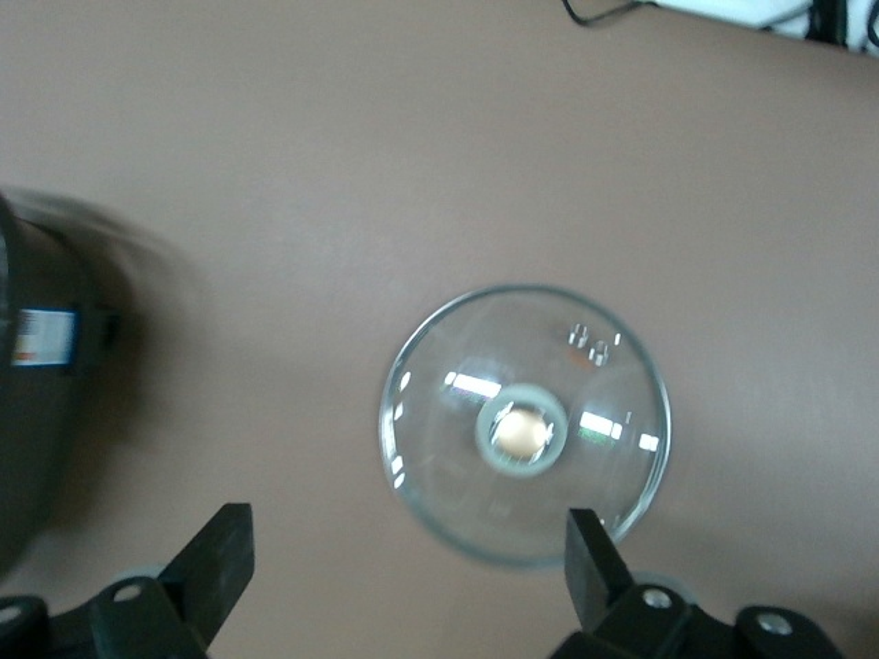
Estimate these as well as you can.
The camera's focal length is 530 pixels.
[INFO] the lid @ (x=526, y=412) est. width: 240 mm.
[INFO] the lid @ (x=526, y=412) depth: 422 mm.
